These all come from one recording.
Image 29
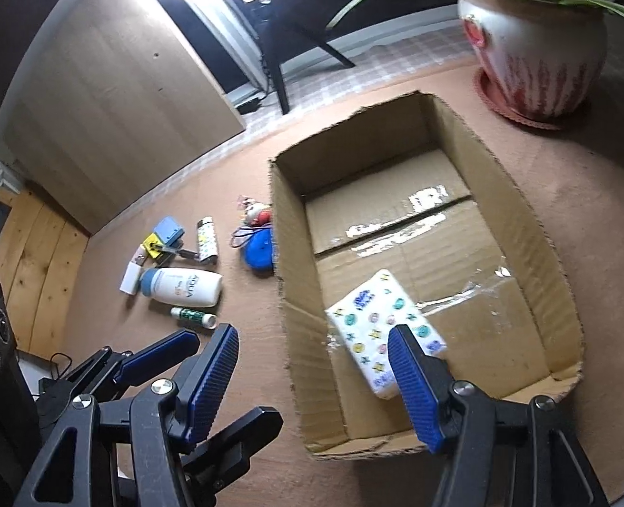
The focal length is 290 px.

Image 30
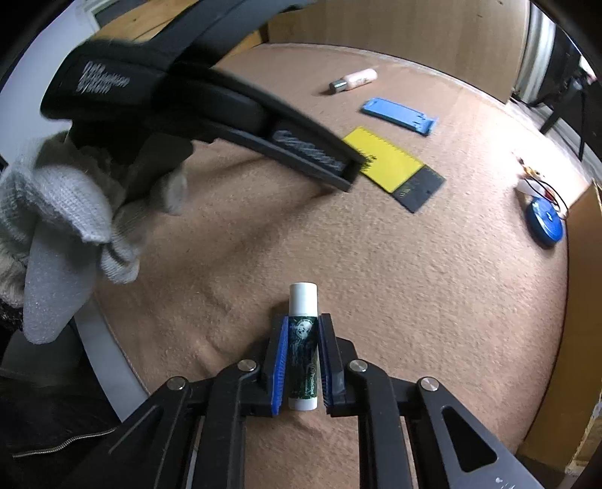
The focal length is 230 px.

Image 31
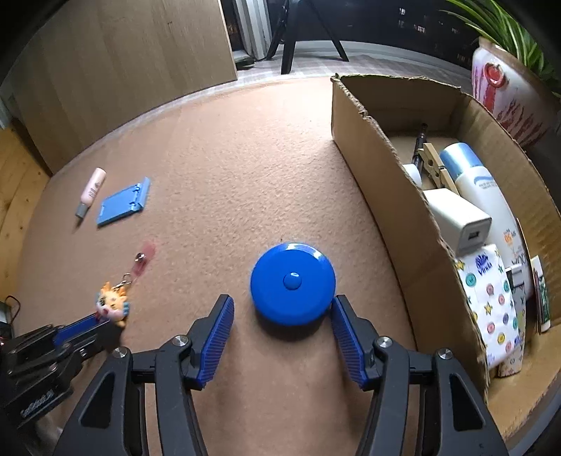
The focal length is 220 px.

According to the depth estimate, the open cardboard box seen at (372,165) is 11.9 cm from the camera.
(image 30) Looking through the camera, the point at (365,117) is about 20.3 cm away.
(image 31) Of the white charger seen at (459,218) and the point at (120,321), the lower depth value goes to the white charger seen at (459,218).
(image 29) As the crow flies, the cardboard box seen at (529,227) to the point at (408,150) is 16.1 cm.
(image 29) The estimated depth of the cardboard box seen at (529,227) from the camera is 14.8 cm.
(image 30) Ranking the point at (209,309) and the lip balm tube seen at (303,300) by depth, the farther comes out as the point at (209,309).
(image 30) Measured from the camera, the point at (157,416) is 5.0 cm away.
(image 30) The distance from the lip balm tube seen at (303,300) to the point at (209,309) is 7.2 cm.
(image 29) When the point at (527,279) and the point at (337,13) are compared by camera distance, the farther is the point at (337,13).
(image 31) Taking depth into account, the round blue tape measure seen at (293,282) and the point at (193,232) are 9.1 cm apart.
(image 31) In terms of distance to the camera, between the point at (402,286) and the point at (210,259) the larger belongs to the point at (210,259).
